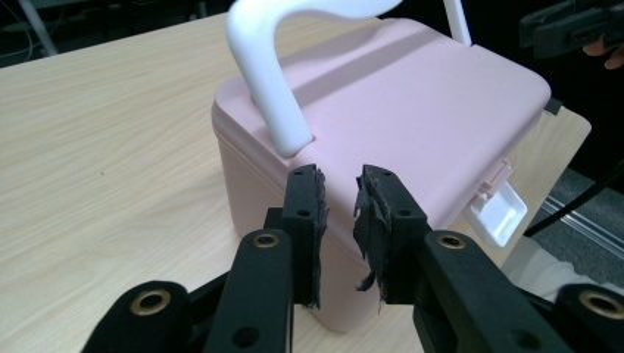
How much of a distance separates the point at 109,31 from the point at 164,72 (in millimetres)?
1611

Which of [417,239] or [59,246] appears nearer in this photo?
[417,239]

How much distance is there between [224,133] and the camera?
0.644 ft

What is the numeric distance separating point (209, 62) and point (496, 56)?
1.282 ft

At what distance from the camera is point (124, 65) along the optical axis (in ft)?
1.509

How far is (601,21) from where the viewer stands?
22.5 centimetres

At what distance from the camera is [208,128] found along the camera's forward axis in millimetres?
387

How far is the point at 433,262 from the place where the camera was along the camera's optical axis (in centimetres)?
6.7

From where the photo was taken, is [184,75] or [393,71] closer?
[393,71]

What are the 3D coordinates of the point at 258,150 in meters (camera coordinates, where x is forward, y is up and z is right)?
(0.177, 0.014, -0.030)

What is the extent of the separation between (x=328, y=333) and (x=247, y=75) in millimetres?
199

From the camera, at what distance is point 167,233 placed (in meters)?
0.290

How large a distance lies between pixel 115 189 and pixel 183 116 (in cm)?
12.4

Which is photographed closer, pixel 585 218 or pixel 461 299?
pixel 461 299

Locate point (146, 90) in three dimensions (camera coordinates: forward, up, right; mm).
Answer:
(425, 115, -221)

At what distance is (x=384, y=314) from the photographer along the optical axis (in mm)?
261

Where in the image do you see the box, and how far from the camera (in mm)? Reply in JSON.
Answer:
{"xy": [411, 111], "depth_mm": 193}

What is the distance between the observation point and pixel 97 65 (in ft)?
1.488
